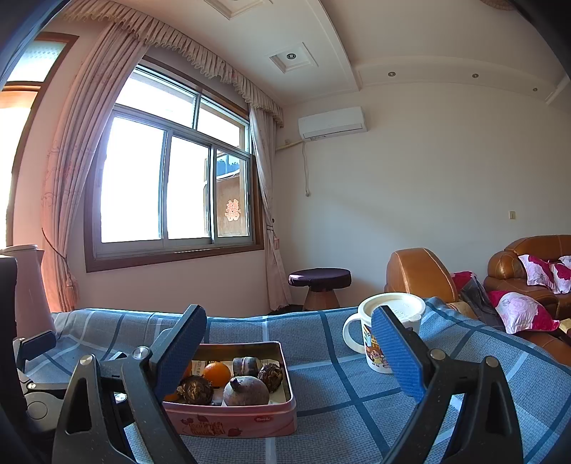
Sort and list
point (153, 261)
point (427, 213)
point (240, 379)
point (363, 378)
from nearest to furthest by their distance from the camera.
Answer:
point (240, 379) → point (363, 378) → point (153, 261) → point (427, 213)

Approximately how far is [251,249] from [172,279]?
3.251 feet

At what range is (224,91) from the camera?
1.827 m

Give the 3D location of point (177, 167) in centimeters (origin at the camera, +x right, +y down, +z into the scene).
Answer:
(-89.9, -64.0, 154.7)

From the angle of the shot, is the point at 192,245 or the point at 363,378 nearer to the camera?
the point at 363,378

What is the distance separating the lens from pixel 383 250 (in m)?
2.232

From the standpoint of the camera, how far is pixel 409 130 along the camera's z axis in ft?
6.452

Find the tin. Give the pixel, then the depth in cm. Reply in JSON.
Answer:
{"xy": [232, 421], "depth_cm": 15.7}

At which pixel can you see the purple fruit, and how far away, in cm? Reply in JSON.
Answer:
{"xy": [246, 391], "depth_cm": 19.3}

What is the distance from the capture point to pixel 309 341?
0.342m

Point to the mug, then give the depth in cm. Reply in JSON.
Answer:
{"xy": [373, 351], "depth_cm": 26.4}

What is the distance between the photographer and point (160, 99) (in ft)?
4.291

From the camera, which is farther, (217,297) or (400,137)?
(400,137)

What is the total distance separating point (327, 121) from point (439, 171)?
55.69 inches

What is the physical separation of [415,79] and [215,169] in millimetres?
2622

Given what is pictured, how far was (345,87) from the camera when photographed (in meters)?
2.149

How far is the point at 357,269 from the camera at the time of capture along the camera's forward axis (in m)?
2.371

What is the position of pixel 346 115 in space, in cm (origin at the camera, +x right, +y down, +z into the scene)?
(68.1, -150.3, 214.7)

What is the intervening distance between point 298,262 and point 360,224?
875 mm

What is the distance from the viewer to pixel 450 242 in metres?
1.885
